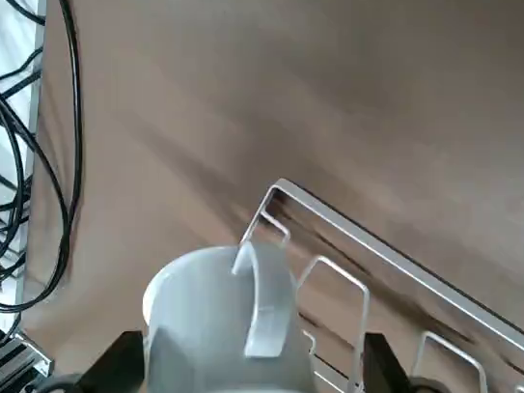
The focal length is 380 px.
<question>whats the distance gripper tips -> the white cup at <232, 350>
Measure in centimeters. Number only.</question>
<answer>3</answer>
